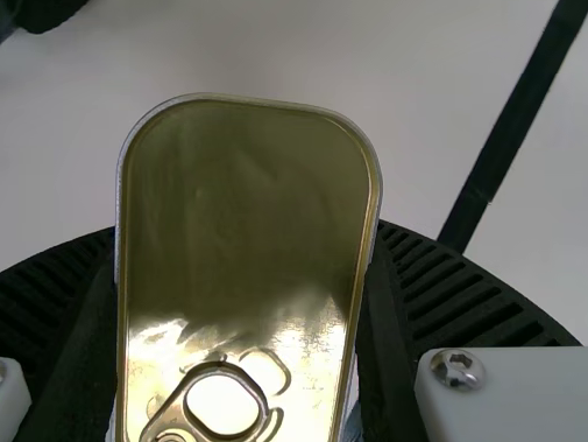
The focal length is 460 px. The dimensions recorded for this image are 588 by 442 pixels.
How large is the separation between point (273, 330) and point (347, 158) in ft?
0.135

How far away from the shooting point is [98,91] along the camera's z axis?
0.233 meters

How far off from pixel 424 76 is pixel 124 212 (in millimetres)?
204

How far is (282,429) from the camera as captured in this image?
10.6 centimetres

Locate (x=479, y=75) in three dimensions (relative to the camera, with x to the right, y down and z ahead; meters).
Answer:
(0.103, -0.081, 0.253)

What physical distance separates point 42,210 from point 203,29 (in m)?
0.128

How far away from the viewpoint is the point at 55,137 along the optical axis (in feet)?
0.766

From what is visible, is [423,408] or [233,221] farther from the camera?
[233,221]

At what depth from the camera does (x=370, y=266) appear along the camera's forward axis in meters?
0.102

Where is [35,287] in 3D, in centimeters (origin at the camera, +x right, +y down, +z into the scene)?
(-5.1, 1.3, 8.8)

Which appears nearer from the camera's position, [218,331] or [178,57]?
[218,331]

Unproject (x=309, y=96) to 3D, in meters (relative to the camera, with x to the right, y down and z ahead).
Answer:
(0.008, -0.067, 0.245)

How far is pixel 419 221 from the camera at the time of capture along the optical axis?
0.852 feet

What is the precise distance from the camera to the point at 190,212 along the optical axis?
0.097 metres

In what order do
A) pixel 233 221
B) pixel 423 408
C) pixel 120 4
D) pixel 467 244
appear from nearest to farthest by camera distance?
pixel 423 408
pixel 233 221
pixel 120 4
pixel 467 244

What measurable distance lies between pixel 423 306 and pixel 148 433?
2.58 inches

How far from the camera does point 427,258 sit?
0.100 metres

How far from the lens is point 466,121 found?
0.256 metres

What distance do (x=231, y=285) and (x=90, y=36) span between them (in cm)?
19.3

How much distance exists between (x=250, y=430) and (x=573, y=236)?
24.3 cm

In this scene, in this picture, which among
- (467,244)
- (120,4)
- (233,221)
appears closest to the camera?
(233,221)

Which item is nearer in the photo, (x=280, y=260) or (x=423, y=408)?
(x=423, y=408)

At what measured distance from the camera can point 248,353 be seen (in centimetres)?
10.2
